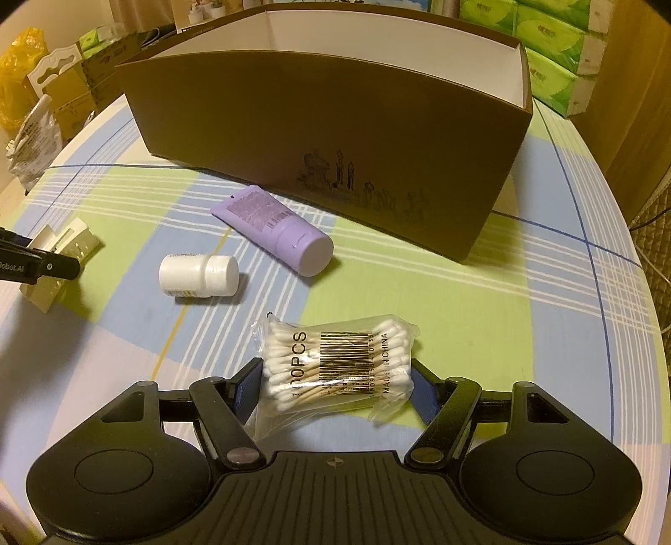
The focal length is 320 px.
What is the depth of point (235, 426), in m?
0.068
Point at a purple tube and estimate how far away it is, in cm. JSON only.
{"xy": [252, 211], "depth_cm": 20.7}
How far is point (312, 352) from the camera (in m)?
0.129
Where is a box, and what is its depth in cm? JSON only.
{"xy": [383, 116], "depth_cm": 14.3}
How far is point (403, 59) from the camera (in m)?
0.298
